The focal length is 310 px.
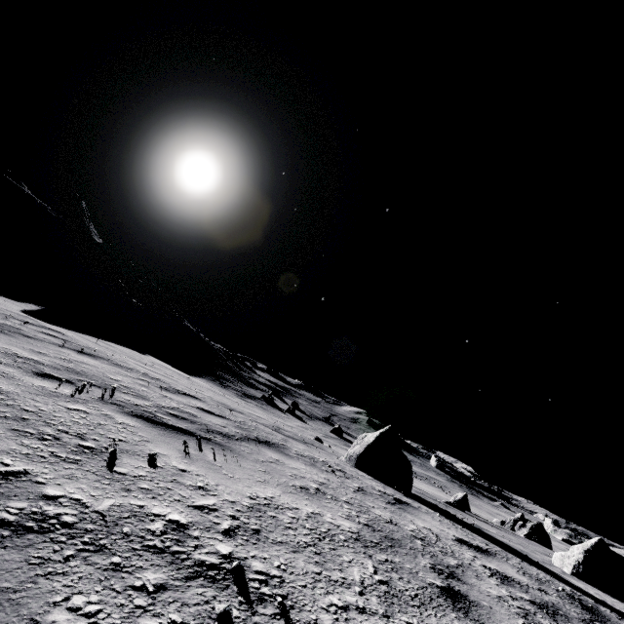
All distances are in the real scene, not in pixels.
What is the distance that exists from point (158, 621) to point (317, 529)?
4.64 feet

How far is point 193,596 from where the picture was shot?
1126 millimetres

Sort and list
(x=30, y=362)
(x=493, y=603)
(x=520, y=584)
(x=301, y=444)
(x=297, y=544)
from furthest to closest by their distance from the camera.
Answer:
(x=301, y=444) > (x=30, y=362) > (x=520, y=584) > (x=493, y=603) > (x=297, y=544)

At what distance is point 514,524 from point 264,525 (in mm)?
23102

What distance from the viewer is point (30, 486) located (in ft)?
4.54

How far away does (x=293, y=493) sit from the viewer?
2.78m

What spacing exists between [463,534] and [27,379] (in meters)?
5.52

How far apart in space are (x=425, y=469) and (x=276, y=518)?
7870 centimetres

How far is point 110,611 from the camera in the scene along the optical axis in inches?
37.1

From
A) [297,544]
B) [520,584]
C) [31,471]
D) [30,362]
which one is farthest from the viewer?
[30,362]

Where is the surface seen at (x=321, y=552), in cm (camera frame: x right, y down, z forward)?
(5, 142, 185)

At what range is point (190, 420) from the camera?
4.08m

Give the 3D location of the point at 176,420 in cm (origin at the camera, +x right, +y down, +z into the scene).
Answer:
(-164, 132, 378)

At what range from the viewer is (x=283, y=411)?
1495 inches

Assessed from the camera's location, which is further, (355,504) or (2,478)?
(355,504)

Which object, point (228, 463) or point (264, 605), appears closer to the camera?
point (264, 605)

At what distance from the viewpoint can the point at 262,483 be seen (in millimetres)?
2715

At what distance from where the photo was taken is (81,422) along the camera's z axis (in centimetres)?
236

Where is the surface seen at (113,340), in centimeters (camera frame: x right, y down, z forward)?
(-994, 144, 1562)

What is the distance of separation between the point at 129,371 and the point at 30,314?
593cm

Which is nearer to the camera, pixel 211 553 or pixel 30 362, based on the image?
pixel 211 553

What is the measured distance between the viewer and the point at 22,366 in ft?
10.9

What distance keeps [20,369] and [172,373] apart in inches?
339
